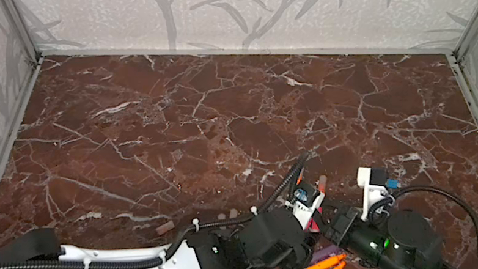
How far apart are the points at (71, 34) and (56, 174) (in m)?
0.42
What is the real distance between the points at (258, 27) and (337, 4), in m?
0.22
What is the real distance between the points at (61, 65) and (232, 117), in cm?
49.5
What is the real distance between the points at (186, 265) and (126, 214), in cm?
42.5
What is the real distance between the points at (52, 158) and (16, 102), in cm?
26.2
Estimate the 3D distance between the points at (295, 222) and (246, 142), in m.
0.45
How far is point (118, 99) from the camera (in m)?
1.14
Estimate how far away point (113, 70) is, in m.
1.20
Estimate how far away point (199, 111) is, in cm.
111.7
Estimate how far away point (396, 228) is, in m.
0.63
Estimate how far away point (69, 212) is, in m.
0.94
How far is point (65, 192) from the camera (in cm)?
97.8
